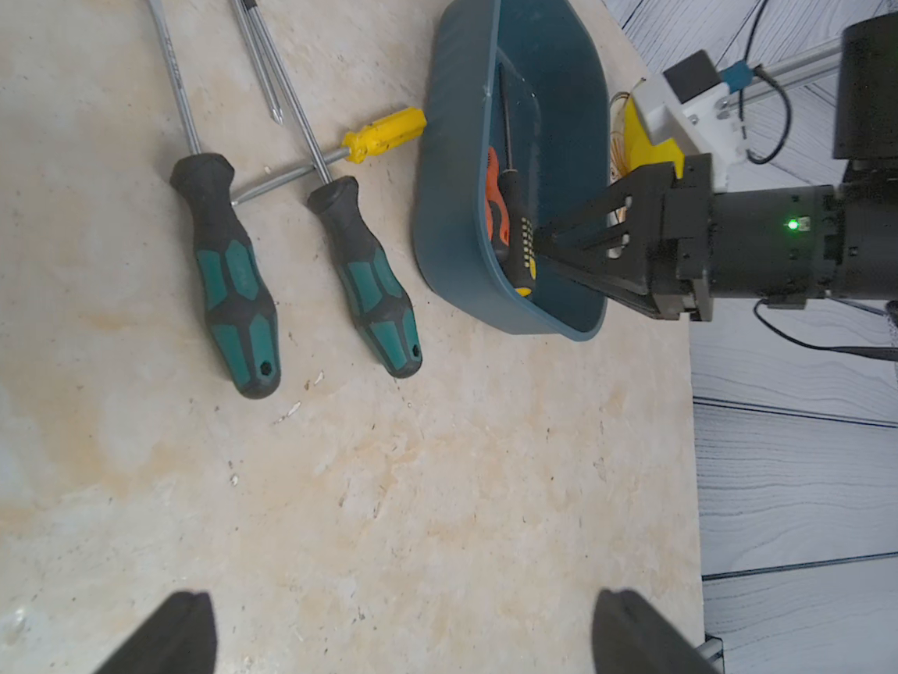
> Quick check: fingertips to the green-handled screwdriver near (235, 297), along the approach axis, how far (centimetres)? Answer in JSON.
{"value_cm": 13.4}
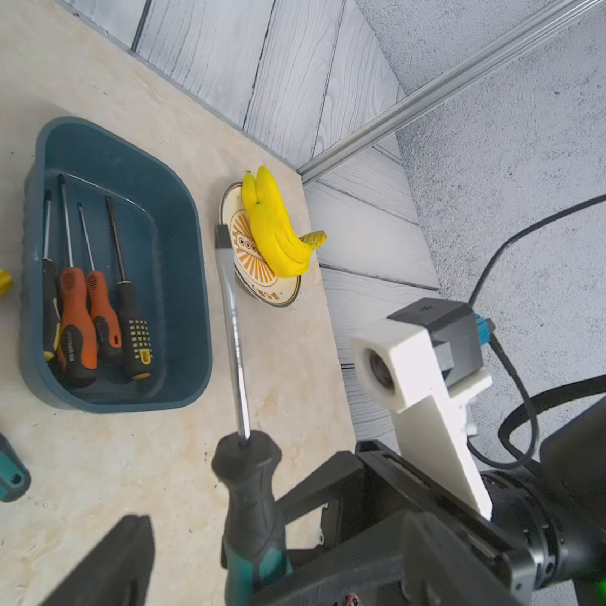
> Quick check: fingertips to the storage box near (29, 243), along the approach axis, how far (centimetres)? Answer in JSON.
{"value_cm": 20.8}
